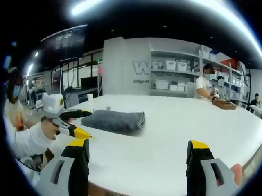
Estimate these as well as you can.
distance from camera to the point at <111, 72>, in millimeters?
2926 mm.
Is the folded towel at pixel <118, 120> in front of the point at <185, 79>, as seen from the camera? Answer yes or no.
Yes.
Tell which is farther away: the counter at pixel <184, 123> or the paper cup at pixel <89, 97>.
The paper cup.
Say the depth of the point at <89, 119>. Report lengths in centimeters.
44.0 cm.
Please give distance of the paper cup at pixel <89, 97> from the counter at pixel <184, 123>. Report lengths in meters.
0.997 m.
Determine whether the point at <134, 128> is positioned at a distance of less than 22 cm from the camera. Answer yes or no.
No.
